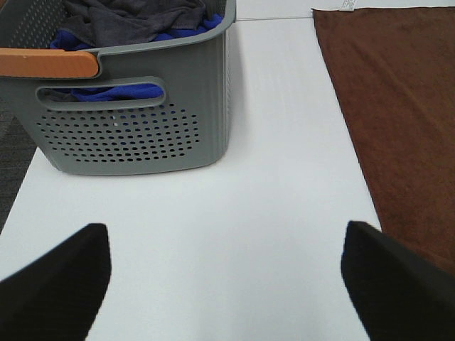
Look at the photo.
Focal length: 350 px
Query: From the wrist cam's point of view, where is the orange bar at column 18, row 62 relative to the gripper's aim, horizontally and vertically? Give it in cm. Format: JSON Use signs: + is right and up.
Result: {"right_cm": -17.5, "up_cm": 3.9}
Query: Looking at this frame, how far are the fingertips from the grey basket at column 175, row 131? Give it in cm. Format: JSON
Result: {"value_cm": 28.6}
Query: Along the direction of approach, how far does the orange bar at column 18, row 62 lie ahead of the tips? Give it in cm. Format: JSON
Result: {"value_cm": 21.3}
